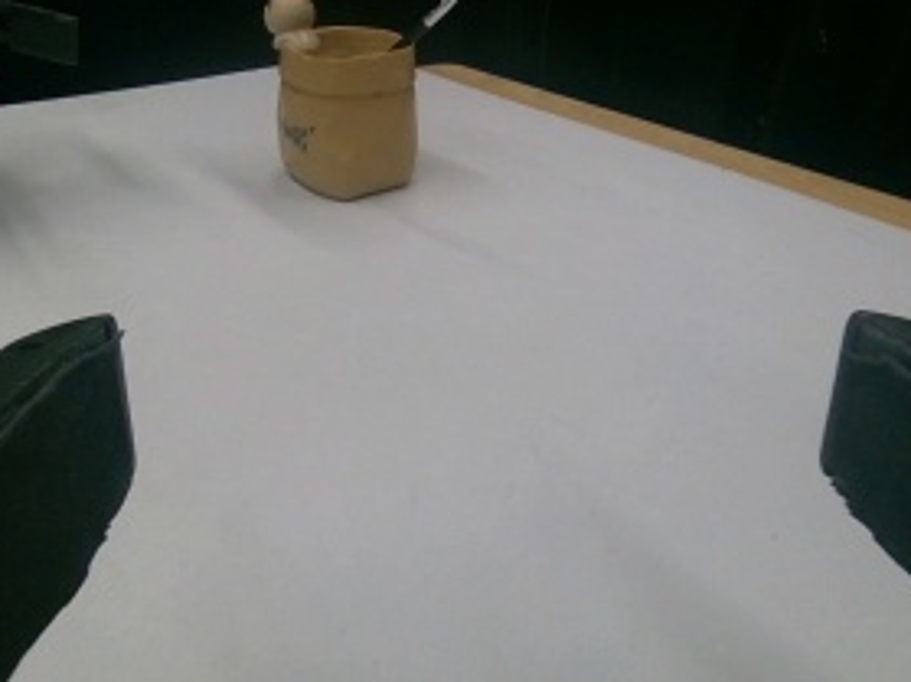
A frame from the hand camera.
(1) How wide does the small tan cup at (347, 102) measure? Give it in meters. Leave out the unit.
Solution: 0.073
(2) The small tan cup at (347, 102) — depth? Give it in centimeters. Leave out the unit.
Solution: 36.2
